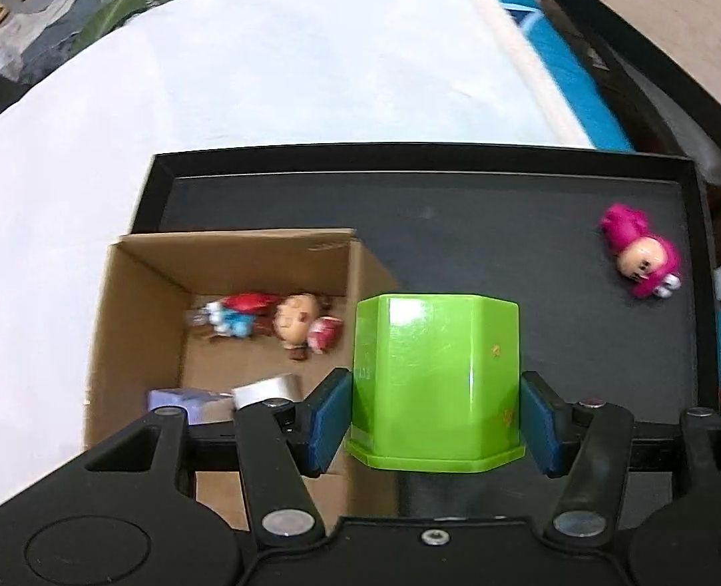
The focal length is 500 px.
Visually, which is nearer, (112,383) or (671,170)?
(112,383)

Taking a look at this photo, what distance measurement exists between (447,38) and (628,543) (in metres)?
0.413

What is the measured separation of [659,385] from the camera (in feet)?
0.915

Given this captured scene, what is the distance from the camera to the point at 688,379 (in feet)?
0.903

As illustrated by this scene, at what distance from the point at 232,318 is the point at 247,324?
0.035 ft

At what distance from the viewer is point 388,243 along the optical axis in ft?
1.118

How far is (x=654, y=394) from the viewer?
0.278 meters

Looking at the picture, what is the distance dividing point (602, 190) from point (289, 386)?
9.94 inches

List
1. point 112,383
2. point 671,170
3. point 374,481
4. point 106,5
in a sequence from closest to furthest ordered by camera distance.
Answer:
point 374,481
point 112,383
point 671,170
point 106,5

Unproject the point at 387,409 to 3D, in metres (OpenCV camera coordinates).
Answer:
(0.006, 0.029, 0.120)

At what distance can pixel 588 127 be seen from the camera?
337mm

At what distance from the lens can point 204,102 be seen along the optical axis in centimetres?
41.3

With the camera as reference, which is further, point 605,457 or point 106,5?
point 106,5

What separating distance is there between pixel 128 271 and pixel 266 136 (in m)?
0.170

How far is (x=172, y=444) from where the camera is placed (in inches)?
3.19

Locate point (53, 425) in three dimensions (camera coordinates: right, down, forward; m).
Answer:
(-0.267, 0.115, 0.357)

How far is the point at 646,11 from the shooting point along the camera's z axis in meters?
0.382

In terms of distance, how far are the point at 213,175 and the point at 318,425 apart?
33.0 centimetres

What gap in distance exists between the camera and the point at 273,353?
12.85 inches

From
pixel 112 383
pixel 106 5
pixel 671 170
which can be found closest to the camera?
pixel 112 383

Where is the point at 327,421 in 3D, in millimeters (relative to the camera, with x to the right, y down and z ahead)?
(-8, 28, 107)

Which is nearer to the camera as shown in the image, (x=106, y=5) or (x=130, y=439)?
(x=130, y=439)
